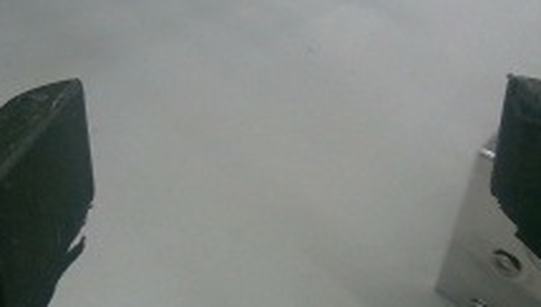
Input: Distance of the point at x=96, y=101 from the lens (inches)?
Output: ~10.4 inches
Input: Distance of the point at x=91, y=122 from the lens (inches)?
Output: ~10.1 inches
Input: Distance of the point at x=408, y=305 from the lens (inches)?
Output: ~7.5 inches
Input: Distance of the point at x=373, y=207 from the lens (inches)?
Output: ~8.5 inches
